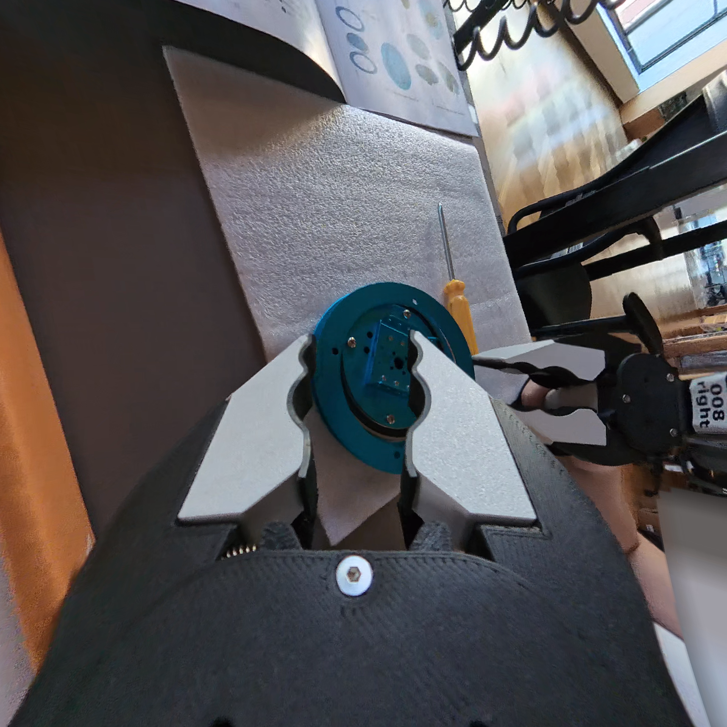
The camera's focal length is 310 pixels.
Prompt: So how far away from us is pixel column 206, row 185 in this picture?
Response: 16.3 centimetres.

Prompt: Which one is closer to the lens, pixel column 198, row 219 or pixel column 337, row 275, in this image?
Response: Pixel column 198, row 219.

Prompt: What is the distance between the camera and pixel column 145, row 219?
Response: 14.4 centimetres.

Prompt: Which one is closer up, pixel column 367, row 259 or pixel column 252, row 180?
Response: Pixel column 252, row 180.

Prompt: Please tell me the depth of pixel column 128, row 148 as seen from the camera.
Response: 14.3 centimetres.

